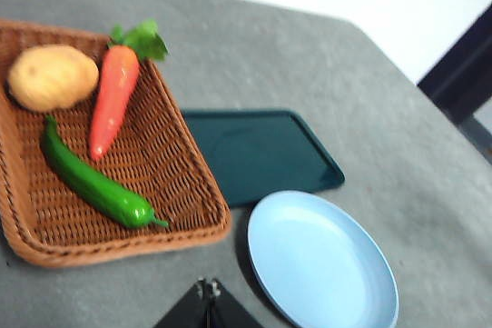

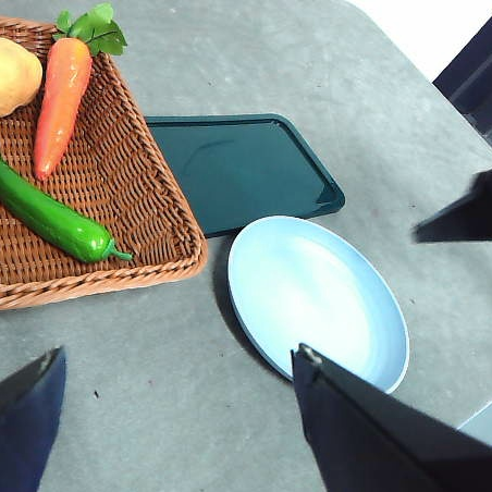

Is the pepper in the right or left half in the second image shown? Left.
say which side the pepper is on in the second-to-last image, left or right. Left.
